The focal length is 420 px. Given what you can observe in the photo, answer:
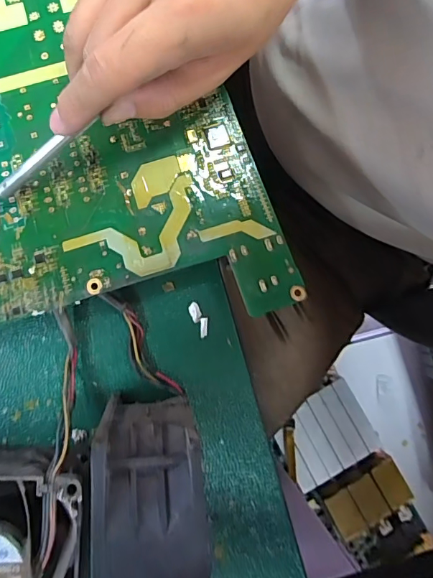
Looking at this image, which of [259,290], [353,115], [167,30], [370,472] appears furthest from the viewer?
[370,472]

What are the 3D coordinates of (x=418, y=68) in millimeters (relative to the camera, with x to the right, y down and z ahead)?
(117, -131, 239)

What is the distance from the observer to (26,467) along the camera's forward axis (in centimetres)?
21.1

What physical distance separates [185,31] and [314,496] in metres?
0.805

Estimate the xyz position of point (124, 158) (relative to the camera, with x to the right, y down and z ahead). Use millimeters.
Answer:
(-49, -70, 208)

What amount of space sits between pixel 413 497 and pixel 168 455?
2.586ft

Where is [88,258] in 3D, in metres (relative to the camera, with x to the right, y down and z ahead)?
(-0.065, -0.018, 0.207)

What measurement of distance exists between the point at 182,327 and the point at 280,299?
5.9cm

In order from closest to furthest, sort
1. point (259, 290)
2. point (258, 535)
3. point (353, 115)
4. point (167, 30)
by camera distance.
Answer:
point (167, 30) < point (259, 290) < point (258, 535) < point (353, 115)

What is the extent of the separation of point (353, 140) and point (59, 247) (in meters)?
0.216

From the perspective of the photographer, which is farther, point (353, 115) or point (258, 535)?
point (353, 115)

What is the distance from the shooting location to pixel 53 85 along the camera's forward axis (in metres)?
0.199

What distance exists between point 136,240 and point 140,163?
0.041m

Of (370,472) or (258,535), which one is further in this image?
(370,472)

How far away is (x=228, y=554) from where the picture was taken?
25.6 cm

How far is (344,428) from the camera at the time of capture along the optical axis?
83.9 centimetres

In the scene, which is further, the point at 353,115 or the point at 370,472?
the point at 370,472

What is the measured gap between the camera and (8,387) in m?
0.237

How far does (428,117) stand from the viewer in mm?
248

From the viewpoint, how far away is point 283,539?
260 millimetres

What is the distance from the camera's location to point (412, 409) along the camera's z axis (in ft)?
2.927

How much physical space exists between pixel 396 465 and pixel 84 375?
0.744 meters

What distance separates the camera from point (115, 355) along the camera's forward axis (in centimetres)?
24.5
